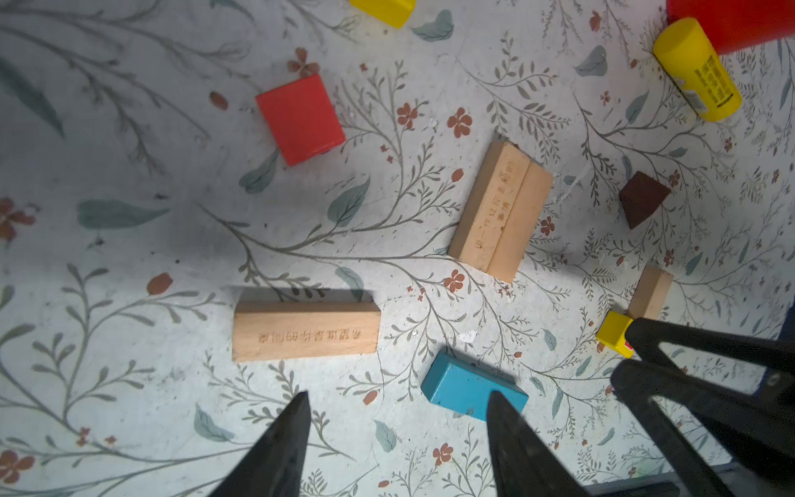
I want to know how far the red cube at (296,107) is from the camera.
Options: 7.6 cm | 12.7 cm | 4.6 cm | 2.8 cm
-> 12.7 cm
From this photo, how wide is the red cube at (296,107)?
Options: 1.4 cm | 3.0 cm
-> 3.0 cm
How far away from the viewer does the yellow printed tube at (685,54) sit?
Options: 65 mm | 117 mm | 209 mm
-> 209 mm
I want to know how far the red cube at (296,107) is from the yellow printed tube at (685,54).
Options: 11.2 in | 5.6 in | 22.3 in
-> 11.2 in
